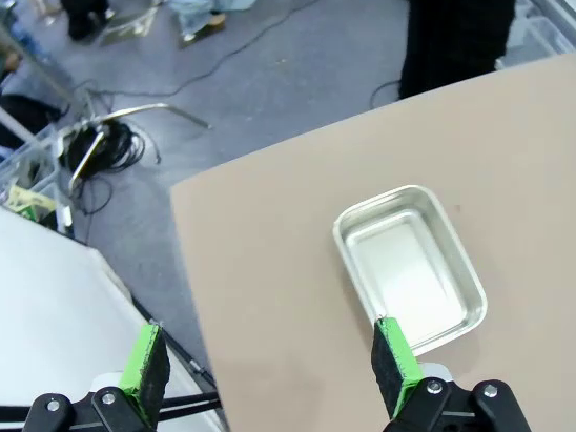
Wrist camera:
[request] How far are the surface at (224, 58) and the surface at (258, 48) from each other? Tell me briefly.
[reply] The surface at (258, 48) lies at a distance from the surface at (224, 58) of about 18.5 centimetres.
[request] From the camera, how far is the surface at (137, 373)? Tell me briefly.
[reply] Along the camera's viewing axis, the surface at (137, 373) is 10.6 centimetres out.
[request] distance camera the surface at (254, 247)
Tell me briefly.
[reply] The estimated depth of the surface at (254, 247) from the camera is 50.6 centimetres.
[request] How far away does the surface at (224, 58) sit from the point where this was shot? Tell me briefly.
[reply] The surface at (224, 58) lies at roughly 188.6 centimetres from the camera.
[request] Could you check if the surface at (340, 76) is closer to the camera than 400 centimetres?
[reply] Yes.
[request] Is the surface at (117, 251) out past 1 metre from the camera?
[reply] Yes.
